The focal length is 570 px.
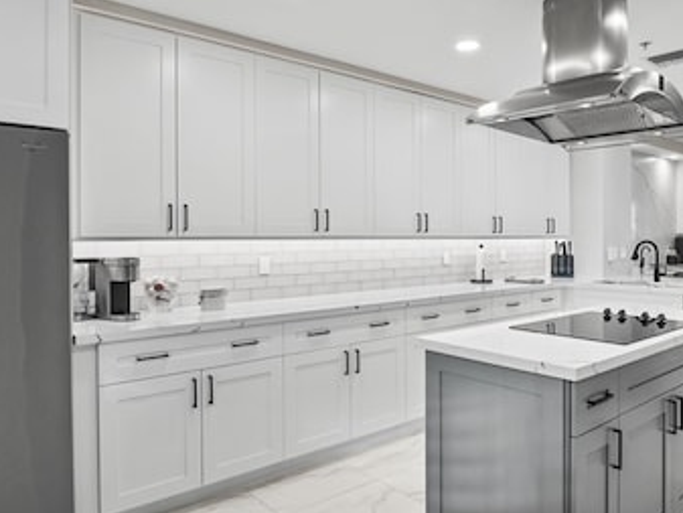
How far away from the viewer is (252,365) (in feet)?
10.1

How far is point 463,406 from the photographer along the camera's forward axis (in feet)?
7.23

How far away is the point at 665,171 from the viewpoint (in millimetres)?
7318

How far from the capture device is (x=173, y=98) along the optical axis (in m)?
3.15

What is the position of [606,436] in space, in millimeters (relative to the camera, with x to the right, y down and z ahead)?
(935, 629, 1969)

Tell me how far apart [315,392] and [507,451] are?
1.49 metres

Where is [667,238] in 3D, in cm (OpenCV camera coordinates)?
(444, -25, 746)

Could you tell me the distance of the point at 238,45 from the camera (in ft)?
11.0

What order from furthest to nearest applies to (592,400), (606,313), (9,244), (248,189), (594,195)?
(594,195) → (248,189) → (606,313) → (9,244) → (592,400)

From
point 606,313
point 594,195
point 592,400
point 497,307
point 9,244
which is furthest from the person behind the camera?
point 594,195

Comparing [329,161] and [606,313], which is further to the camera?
[329,161]

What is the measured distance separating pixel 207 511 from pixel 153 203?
1.58m

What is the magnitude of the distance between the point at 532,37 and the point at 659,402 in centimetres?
218

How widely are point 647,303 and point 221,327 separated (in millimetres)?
3329

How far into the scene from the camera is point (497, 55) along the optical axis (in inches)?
144

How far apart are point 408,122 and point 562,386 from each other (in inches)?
112

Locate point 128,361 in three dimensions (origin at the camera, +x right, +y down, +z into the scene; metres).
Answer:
(-0.96, 0.47, 2.69)

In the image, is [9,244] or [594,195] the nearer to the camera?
[9,244]

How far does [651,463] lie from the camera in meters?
2.22

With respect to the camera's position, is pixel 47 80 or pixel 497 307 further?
pixel 497 307

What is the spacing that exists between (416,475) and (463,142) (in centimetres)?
267

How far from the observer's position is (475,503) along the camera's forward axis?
2.18m

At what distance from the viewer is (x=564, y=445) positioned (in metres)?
1.84
